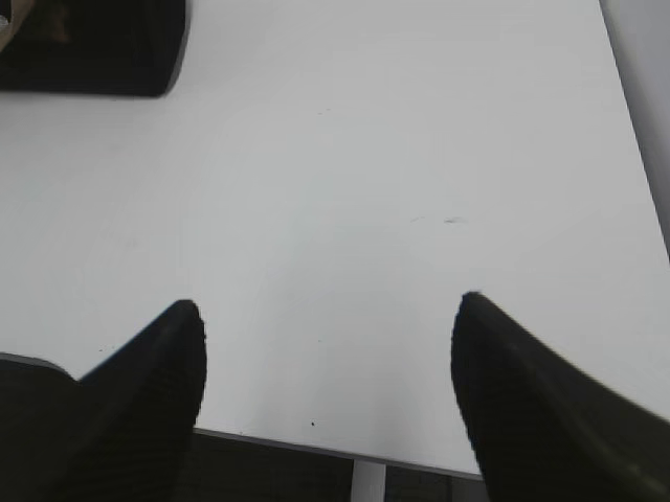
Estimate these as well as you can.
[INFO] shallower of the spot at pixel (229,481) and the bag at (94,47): the bag at (94,47)
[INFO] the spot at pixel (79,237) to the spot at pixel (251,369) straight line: 15.2 centimeters
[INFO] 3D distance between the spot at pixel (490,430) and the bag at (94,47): 40.5 centimeters
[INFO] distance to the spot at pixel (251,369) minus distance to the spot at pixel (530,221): -8.1 centimeters
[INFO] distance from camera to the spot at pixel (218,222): 37.1 centimeters
